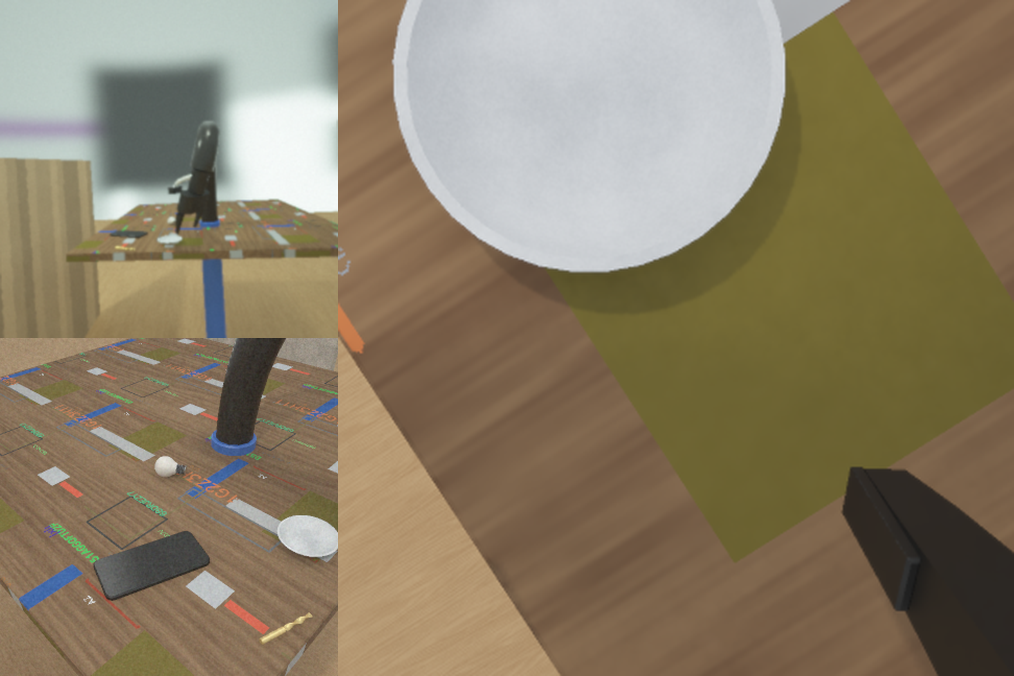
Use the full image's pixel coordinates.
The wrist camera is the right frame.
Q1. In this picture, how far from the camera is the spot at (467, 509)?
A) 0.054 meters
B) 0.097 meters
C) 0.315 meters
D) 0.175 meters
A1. D

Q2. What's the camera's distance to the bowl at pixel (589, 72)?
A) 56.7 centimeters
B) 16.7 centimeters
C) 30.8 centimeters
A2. B

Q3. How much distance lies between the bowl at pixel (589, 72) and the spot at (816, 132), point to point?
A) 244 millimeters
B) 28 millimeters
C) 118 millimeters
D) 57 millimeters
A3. D

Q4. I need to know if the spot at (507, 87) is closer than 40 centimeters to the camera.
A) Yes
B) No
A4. A

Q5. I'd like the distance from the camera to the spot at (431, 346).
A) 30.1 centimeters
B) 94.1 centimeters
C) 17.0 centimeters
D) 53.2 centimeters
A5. C

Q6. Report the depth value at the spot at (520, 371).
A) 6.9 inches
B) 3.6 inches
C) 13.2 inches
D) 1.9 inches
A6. A

